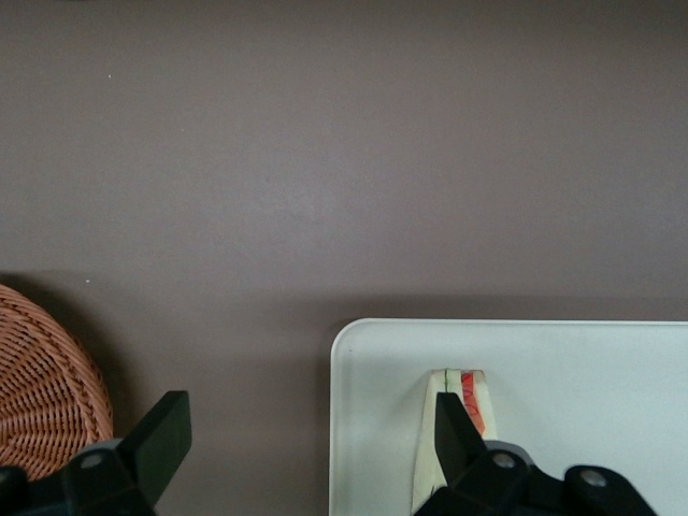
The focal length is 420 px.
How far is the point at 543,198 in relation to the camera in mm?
374

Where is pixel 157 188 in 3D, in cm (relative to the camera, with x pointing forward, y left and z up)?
(36.9, 16.8, 6.7)

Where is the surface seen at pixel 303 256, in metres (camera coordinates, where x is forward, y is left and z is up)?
(0.374, 0.039, 0.006)

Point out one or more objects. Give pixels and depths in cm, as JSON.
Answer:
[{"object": "basket", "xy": [43, 399], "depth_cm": 36.0}, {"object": "tray", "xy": [569, 376], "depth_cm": 38.0}, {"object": "sandwich", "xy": [474, 385], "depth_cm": 36.7}]

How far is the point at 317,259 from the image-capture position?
374 millimetres

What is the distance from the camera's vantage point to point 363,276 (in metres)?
0.375

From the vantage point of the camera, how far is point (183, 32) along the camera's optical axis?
1.197 ft

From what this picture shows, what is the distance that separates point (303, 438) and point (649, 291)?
34.4 centimetres

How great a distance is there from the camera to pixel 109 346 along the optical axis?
0.373 metres

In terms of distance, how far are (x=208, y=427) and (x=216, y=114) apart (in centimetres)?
28.2

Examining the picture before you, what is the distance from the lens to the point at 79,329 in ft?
1.221

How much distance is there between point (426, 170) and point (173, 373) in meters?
0.292

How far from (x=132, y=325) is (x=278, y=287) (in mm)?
136

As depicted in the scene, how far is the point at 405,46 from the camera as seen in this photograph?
0.368 m

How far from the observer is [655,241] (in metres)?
0.377
